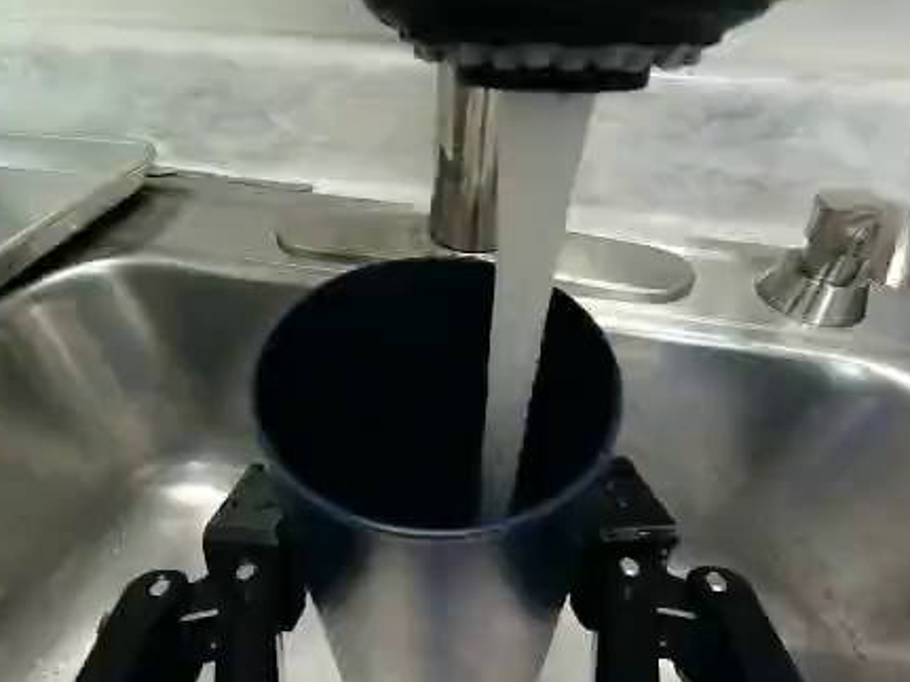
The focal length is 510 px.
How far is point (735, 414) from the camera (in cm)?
28.5
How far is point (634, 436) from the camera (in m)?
0.310
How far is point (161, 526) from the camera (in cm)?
39.3
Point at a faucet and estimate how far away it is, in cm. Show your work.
Pixel: (862, 239)
Edges: (808, 323), (893, 200)
Size in the image = √((893 − 808)² + (323 − 200)²) = 150 px
Real size ≈ 7.1 cm
Depth = focal length × real size / size in the image = 510 × 7.1 / 150 = 24.1 cm
